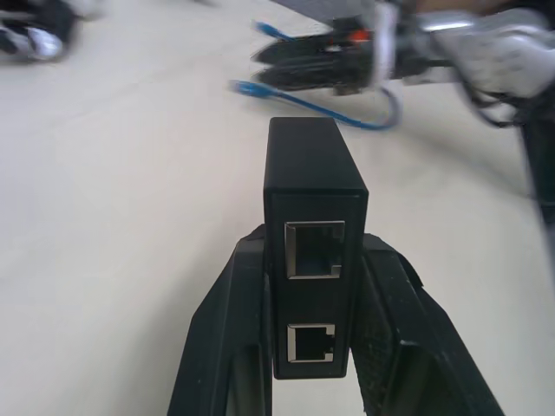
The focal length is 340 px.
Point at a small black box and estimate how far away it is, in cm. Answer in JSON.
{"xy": [313, 252], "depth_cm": 7.1}
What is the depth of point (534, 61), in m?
0.276
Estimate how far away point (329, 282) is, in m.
0.073
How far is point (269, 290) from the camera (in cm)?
7.2
